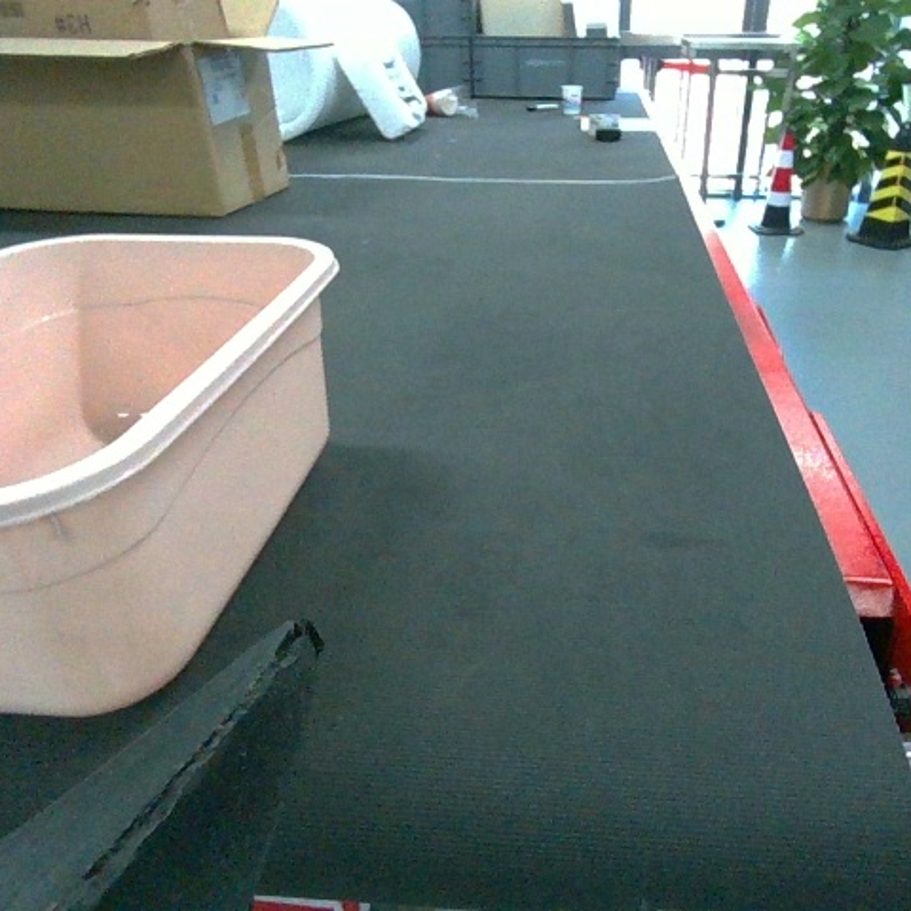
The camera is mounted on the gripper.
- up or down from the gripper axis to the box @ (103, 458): down
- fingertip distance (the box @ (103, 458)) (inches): 9.7
